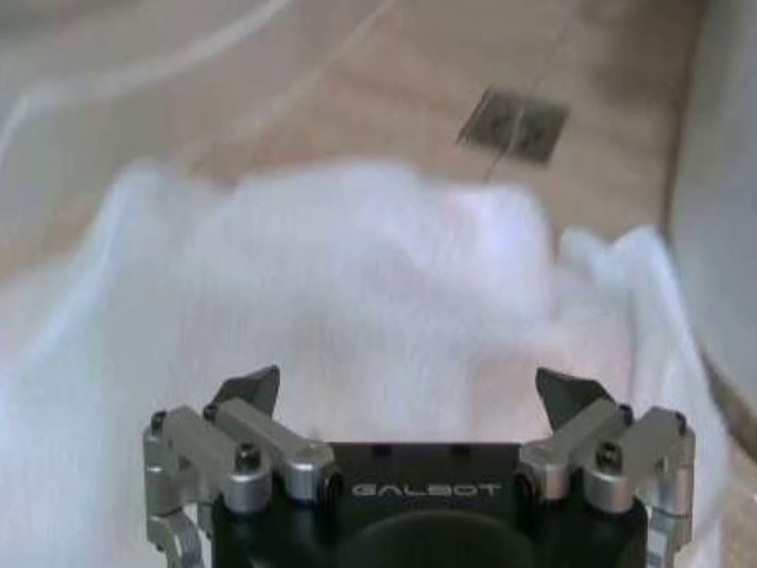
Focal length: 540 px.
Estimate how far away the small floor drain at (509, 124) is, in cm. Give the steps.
Physical span ≈ 9.9 cm
Edge pixels: (473, 115), (558, 136)
Apparent span = √((558 - 473)² + (136 - 115)²) = 88 px
Depth = focal length · physical span / apparent span = 540 · 9.9 / 88 = 60.8 cm
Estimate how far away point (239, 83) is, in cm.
63.0
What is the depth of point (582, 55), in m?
0.709
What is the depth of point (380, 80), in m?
0.699
